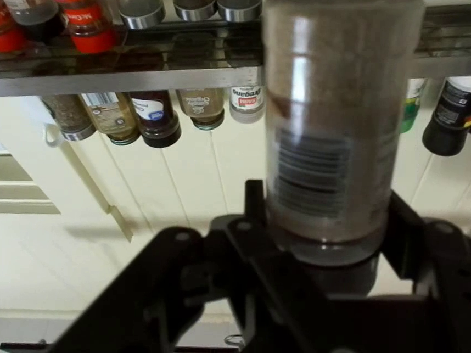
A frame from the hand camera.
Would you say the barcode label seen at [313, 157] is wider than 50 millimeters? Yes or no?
no

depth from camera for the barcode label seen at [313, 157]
122 millimeters

